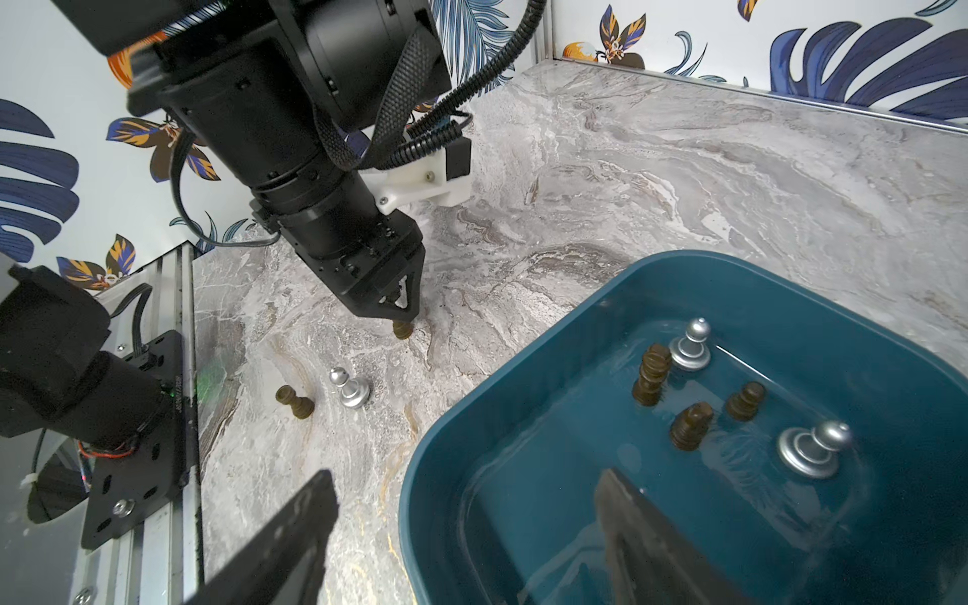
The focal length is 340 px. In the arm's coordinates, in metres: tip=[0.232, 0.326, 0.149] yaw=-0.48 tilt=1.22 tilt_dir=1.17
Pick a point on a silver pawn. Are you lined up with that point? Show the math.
Silver pawn: pixel (350, 391)
Going straight down, the gripper lands at: (519, 563)
Offset right in the picture ~ -0.127 m
Offset up in the picture ~ 0.106 m
Picture right, in the arm's axes = (cos(yaw), sin(yaw)) = (cos(-0.48), sin(-0.48)) = (0.887, -0.462)
Picture up, in the arm's axes = (-sin(yaw), cos(yaw)) = (0.462, 0.887)
Move = offset right * picture right + offset up * picture up = -0.127 * (0.887, -0.462) + 0.106 * (0.462, 0.887) = (-0.064, 0.153) m
New position = tip + move = (0.232, 0.326) + (-0.064, 0.153) = (0.168, 0.479) m
Distance to move = sqrt((-0.064)**2 + 0.153**2) = 0.166 m
Lined up (within 0.02 m)? 0.166 >= 0.02, so no
